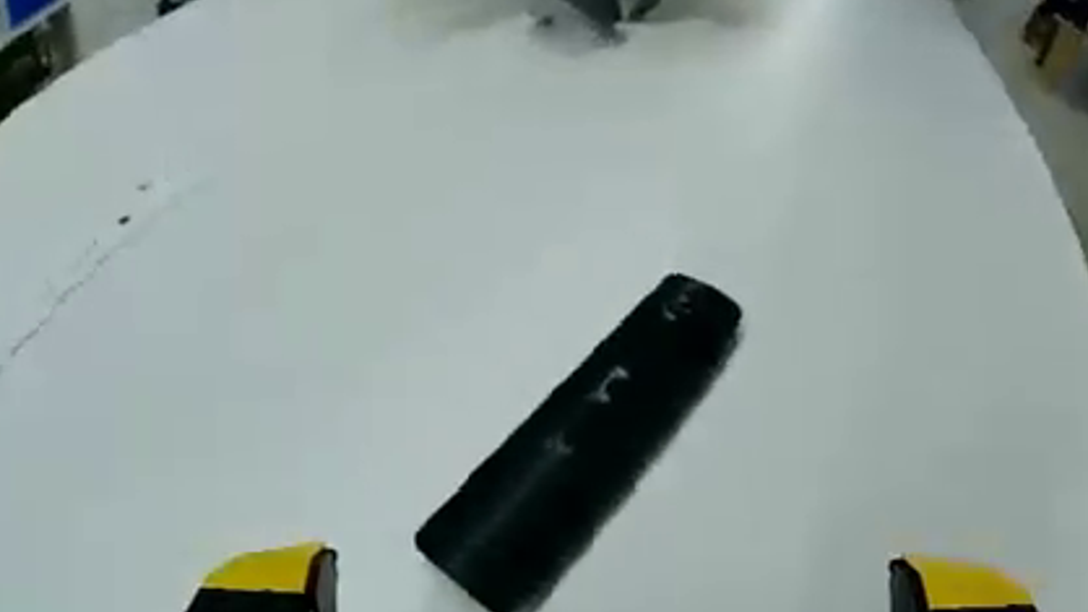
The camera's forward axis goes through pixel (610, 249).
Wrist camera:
- What are the coordinates, in inches, of the black remote control in a camera-centered frame with axes x forward, y right, z down?
= 6.1, -1.1, 2.6
